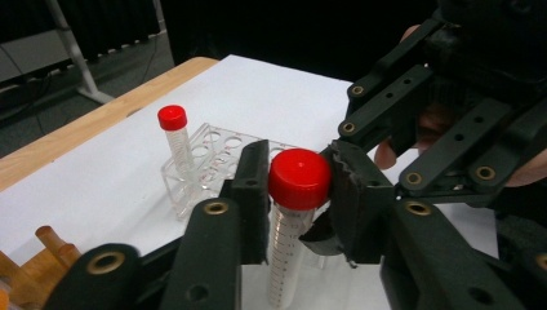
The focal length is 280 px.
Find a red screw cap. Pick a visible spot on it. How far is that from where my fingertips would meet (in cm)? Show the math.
Where the fingertips would meet: pixel (297, 174), depth ≈ 11.4 cm
Red screw cap: pixel (172, 114), depth ≈ 21.2 cm
Ahead = object depth - fingertip depth = 21.2 - 11.4 = 9.8 cm
Right of the fingertips ≈ -8.6 cm
Down from the fingertips ≈ -3.9 cm
Straight-line distance = √(ahead² + right² + down²) = √(9.8² + (-8.6)² + (-3.9)²) = 13.6 cm
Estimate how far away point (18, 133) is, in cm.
141.3
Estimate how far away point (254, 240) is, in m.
0.074
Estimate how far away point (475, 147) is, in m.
0.103
